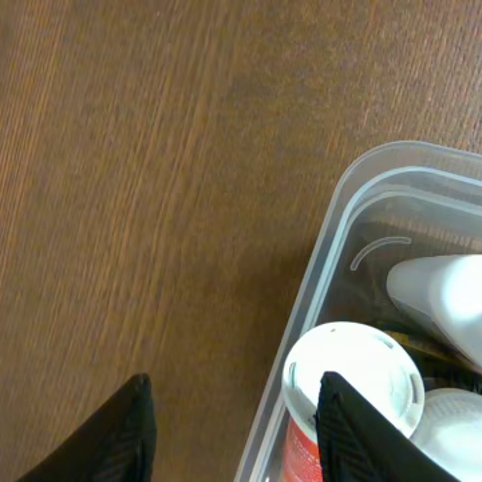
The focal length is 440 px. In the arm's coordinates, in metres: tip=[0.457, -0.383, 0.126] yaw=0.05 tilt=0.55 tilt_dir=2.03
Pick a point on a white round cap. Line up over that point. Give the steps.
White round cap: at (343, 347)
Spot straight below the gripper: (264, 360)
Error right in the picture ~ 0.023 m
Error up in the picture ~ 0.007 m
Picture right, in the arm's axes = (cos(yaw), sin(yaw)) = (cos(0.05), sin(0.05)) = (0.999, 0.050)
Picture up, in the arm's axes = (-sin(yaw), cos(yaw)) = (-0.050, 0.999)
Move = error right * picture right + error up * picture up = 0.023 * (0.999, 0.050) + 0.007 * (-0.050, 0.999) = (0.023, 0.008) m
Goal = tip + move = (0.457, -0.383) + (0.023, 0.008) = (0.480, -0.375) m
Length of the move = sqrt(0.023**2 + 0.008**2) = 0.024 m
Lined up to begin with (within 0.02 m)? 0.024 >= 0.02, so no
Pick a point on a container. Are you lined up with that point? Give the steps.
Container: at (445, 218)
Spot straight below the gripper: (264, 360)
Error right in the picture ~ 0.070 m
Error up in the picture ~ 0.051 m
Picture right, in the arm's axes = (cos(yaw), sin(yaw)) = (cos(0.05), sin(0.05)) = (0.999, 0.050)
Picture up, in the arm's axes = (-sin(yaw), cos(yaw)) = (-0.050, 0.999)
Move = error right * picture right + error up * picture up = 0.070 * (0.999, 0.050) + 0.051 * (-0.050, 0.999) = (0.067, 0.054) m
Goal = tip + move = (0.457, -0.383) + (0.067, 0.054) = (0.524, -0.329) m
Length of the move = sqrt(0.067**2 + 0.054**2) = 0.086 m
Lined up (within 0.02 m)? 0.086 >= 0.02, so no
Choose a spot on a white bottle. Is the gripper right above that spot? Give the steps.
White bottle: at (450, 289)
Spot straight below the gripper: (264, 360)
Error right in the picture ~ 0.050 m
Error up in the picture ~ 0.023 m
Picture right, in the arm's axes = (cos(yaw), sin(yaw)) = (cos(0.05), sin(0.05)) = (0.999, 0.050)
Picture up, in the arm's axes = (-sin(yaw), cos(yaw)) = (-0.050, 0.999)
Move = error right * picture right + error up * picture up = 0.050 * (0.999, 0.050) + 0.023 * (-0.050, 0.999) = (0.049, 0.025) m
Goal = tip + move = (0.457, -0.383) + (0.049, 0.025) = (0.506, -0.358) m
Length of the move = sqrt(0.049**2 + 0.025**2) = 0.055 m
Lined up (within 0.02 m)? 0.055 >= 0.02, so no
